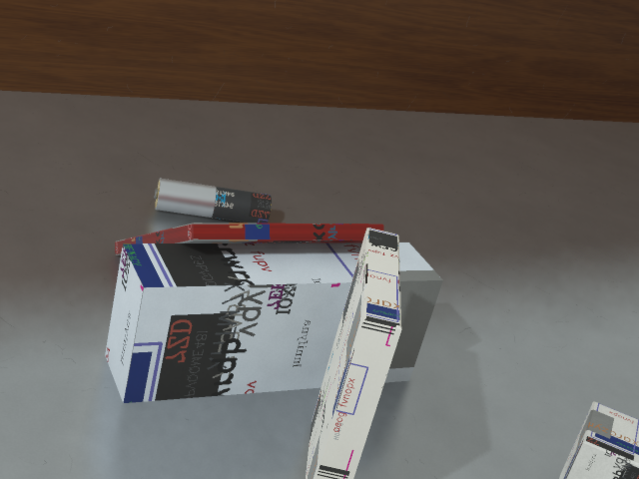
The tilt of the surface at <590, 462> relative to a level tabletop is 90 deg.
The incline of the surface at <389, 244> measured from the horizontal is 0 deg.
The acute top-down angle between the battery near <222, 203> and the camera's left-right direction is 8 deg.
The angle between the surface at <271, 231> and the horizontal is 56 deg.
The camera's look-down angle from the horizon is 27 deg.
